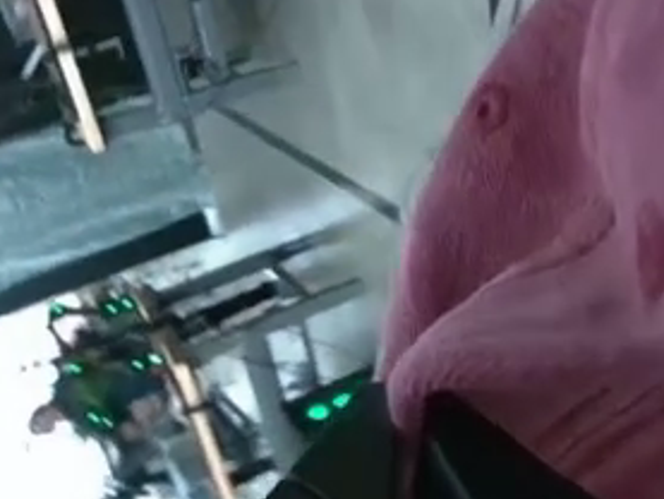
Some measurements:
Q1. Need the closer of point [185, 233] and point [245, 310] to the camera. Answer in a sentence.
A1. I'd say point [245, 310].

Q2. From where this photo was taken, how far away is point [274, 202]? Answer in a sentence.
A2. Point [274, 202] sits about 3.90 m away.

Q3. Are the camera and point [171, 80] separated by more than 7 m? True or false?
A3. False

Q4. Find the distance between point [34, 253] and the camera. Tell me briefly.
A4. Depth: 4.44 m.

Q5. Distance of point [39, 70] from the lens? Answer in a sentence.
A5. I'd estimate 3.15 m.

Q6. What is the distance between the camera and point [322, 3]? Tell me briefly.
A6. Around 2.62 m.

